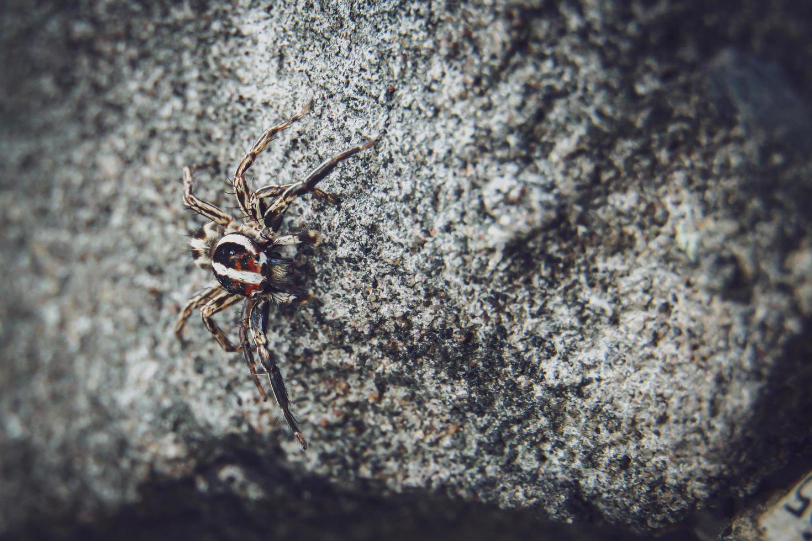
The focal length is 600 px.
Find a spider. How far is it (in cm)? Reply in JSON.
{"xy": [252, 259], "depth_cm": 3.9}
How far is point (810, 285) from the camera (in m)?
0.03
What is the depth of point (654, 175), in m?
0.03
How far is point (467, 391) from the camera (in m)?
0.04
